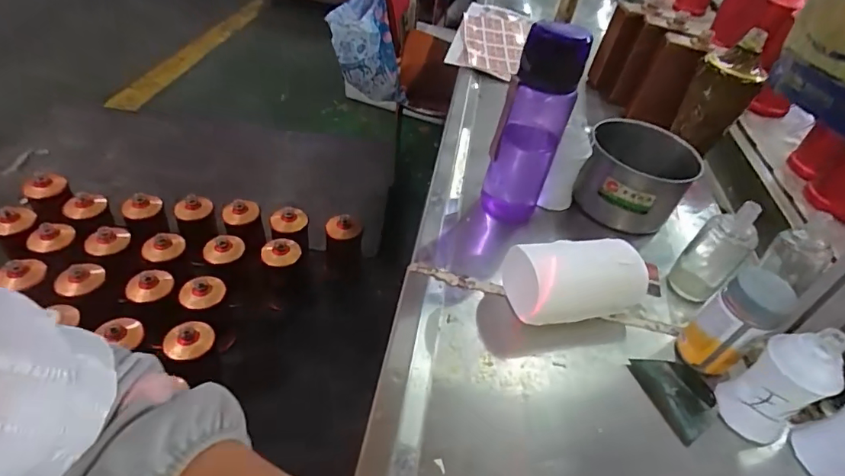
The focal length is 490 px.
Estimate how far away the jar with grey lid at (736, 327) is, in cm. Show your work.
Edges: (688, 364), (780, 277)
True size: about 12.0 cm
Size in pixels = sqrt((780 - 688)^2 + (364 - 277)^2) = 127 px
Distance = focal length * true size / size in pixels = 490 * 12.0 / 127 = 46.3 cm
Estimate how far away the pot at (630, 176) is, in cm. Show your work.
Edges: (591, 135), (702, 173)
True size: about 15.3 cm
Size in pixels = sqrt((702 - 591)^2 + (173 - 135)^2) = 117 px
Distance = focal length * true size / size in pixels = 490 * 15.3 / 117 = 64.1 cm
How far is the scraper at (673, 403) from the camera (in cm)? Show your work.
Edges: (631, 359), (692, 443)
True size: about 9.8 cm
Size in pixels = sqrt((692 - 631)^2 + (443 - 359)^2) = 104 px
Distance = focal length * true size / size in pixels = 490 * 9.8 / 104 = 46.2 cm
